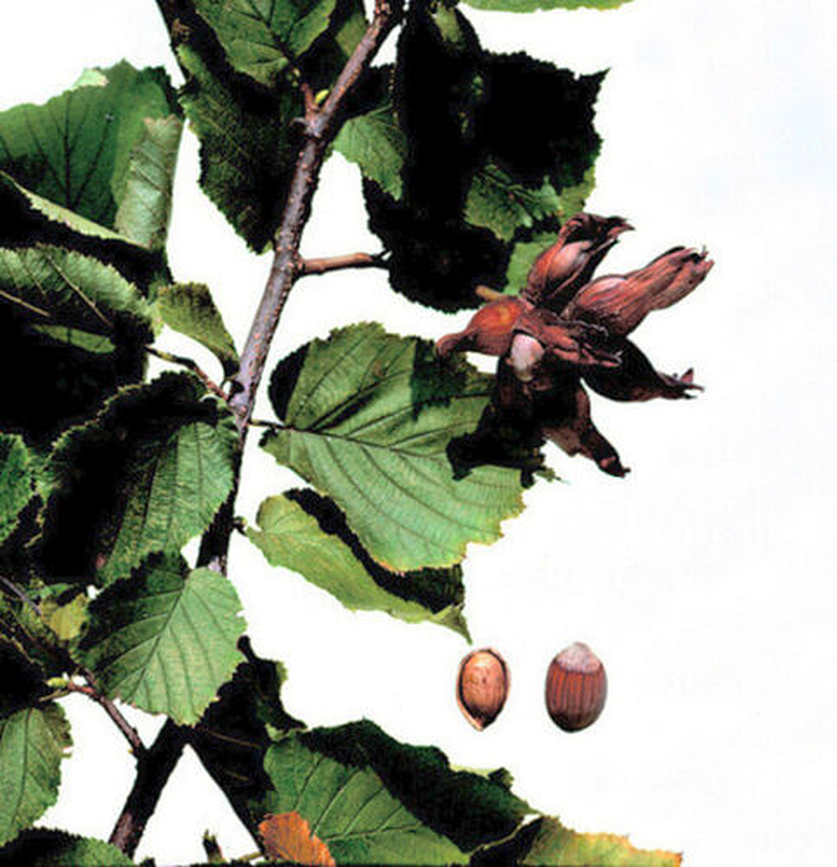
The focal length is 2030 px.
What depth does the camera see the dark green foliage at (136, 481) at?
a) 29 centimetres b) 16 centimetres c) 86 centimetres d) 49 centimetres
d

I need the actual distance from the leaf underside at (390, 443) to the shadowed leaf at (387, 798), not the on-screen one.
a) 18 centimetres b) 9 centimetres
b

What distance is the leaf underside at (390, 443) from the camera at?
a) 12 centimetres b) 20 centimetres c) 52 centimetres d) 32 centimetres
c

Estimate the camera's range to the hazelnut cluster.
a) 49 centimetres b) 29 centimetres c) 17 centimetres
a

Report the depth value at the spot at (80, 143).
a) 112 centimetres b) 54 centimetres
b

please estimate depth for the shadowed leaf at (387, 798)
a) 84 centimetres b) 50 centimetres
b

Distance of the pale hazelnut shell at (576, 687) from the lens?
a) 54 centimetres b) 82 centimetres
a

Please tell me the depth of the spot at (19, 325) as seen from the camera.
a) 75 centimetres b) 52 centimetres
b

